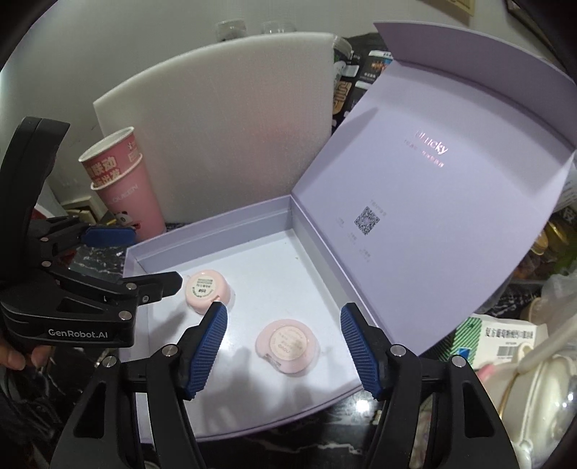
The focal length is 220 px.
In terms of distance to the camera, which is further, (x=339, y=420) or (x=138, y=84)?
(x=138, y=84)

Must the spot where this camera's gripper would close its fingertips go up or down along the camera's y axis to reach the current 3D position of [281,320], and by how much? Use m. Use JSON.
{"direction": "down", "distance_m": 0.036}

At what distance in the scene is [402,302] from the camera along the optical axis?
14.2cm

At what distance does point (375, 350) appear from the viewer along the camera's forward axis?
72 millimetres

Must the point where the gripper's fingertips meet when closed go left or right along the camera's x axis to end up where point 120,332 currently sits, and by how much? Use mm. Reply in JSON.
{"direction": "left", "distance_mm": 82}

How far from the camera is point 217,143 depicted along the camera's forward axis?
23.6 cm

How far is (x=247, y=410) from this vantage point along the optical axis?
0.16 meters

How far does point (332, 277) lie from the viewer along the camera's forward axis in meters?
0.22

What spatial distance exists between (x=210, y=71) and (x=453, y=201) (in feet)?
0.83

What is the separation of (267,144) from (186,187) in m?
0.13

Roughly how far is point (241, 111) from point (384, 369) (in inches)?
9.82

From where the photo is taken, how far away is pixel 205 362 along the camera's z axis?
0.07m

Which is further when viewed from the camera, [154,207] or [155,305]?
[154,207]

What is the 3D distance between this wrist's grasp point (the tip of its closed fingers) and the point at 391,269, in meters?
0.09

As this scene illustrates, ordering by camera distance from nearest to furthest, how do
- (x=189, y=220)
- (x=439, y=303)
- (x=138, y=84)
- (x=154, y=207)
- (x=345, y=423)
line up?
(x=439, y=303) → (x=345, y=423) → (x=138, y=84) → (x=154, y=207) → (x=189, y=220)

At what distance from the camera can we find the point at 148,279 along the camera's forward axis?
0.406 feet

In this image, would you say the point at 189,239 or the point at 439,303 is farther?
the point at 189,239

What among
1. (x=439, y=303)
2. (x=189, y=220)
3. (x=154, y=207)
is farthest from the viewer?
(x=189, y=220)

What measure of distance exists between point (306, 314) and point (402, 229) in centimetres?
12.9

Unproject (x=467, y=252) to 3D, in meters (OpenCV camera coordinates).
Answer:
(0.120, 0.004, 0.110)

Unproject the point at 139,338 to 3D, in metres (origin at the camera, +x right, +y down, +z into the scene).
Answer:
(-0.157, 0.100, 0.188)

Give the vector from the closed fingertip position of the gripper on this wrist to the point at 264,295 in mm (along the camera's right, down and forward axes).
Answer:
(-23, 18, 114)

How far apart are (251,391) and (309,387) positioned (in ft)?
0.18

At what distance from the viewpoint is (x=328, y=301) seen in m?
0.23

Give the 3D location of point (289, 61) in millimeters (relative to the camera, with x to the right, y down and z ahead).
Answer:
(5, -179, 161)

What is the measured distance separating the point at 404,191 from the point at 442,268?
6.8 cm

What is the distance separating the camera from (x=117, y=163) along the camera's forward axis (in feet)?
0.65
